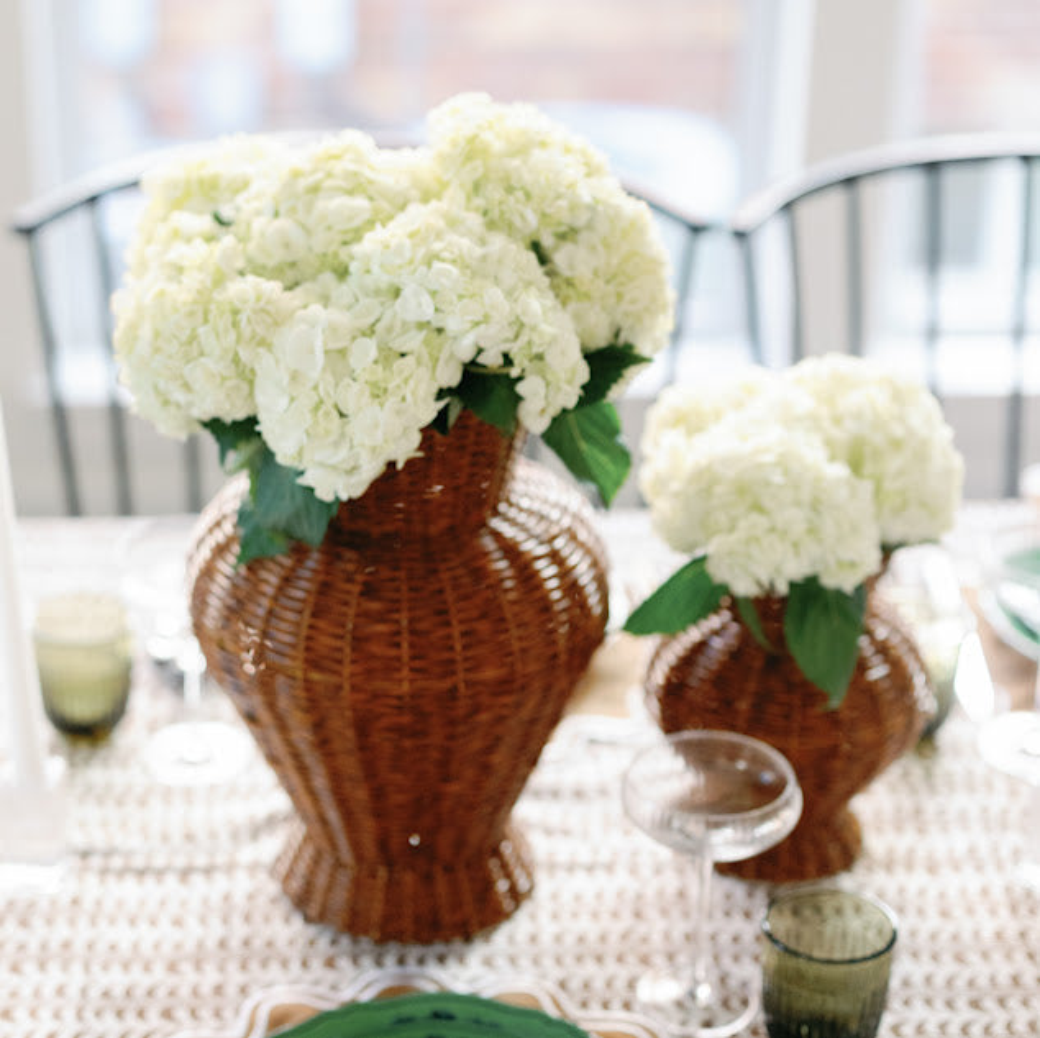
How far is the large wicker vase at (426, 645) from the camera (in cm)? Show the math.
Edge pixels: (466, 412), (466, 938)
Actual size ≈ 32.1 cm
Size in pixels = 938 − 412 = 526 px
Focal length ≈ 1480 px
Distance from the camera = focal length × actual size / size in pixels = 1480 × 32.1 / 526 = 90.3 cm
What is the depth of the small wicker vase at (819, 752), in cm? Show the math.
Edge pixels: (645, 704), (932, 704)
Actual size ≈ 19.1 cm
Size in pixels = 932 − 645 = 287 px
Distance from the camera = focal length × actual size / size in pixels = 1480 × 19.1 / 287 = 98.5 cm
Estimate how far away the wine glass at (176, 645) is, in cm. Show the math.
Edge pixels: (150, 521), (220, 785)
Actual size ≈ 21.5 cm
Size in pixels = √((220 − 150)² + (785 − 521)²) = 273 px
Distance from the camera = focal length × actual size / size in pixels = 1480 × 21.5 / 273 = 116.6 cm
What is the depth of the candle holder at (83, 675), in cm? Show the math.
Edge pixels: (82, 592), (82, 738)
Actual size ≈ 11.2 cm
Size in pixels = 738 − 592 = 146 px
Distance from the camera = focal length × actual size / size in pixels = 1480 × 11.2 / 146 = 113.5 cm
